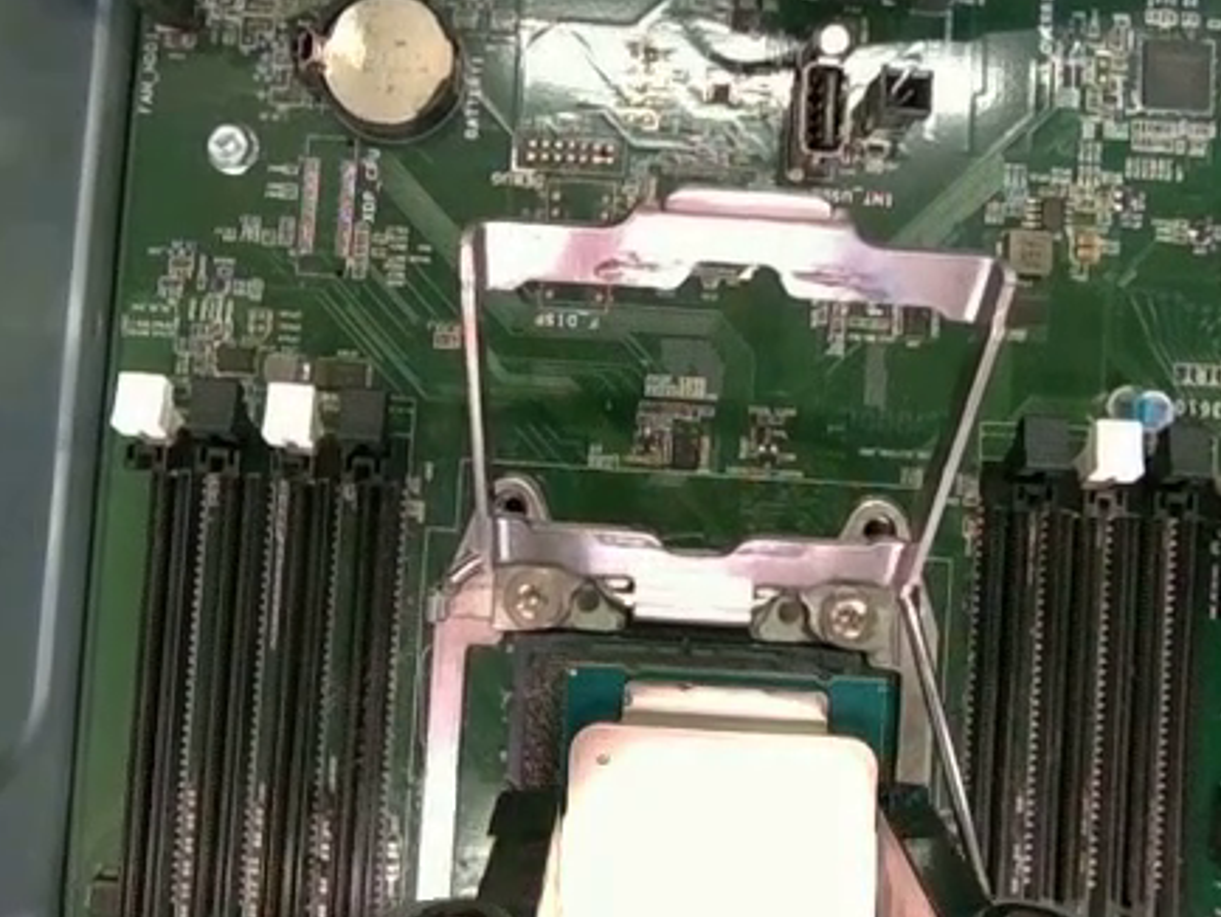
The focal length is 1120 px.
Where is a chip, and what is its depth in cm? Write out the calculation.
Pixel: (1174, 66)
Endpoints: (1140, 77), (1213, 77)
Span in pixels = 1213 - 1140 = 73 px
Real span ≈ 1.2 cm
Depth = focal length * real span / span in pixels = 1120 * 1.2 / 73 = 18.4 cm
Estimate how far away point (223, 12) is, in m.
0.172
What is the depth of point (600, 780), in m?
0.150
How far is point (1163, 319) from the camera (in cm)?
17.3
